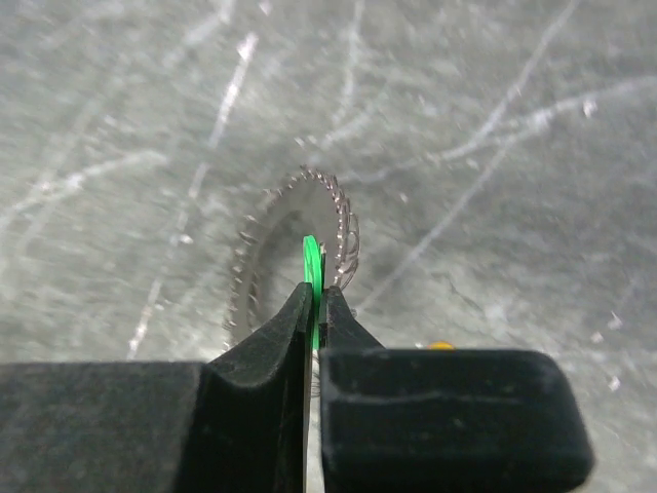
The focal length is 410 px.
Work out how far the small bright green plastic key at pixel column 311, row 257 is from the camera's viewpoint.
It's about 13.7 centimeters away.

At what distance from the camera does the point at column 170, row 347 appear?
32.6 centimeters, roughly.

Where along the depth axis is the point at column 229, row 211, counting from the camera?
Somewhere near 32.3 centimeters.

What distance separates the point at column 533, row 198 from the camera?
Around 28.2 centimeters.

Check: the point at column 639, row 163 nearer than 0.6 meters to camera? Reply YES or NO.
YES.

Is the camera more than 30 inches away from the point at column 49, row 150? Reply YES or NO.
NO.

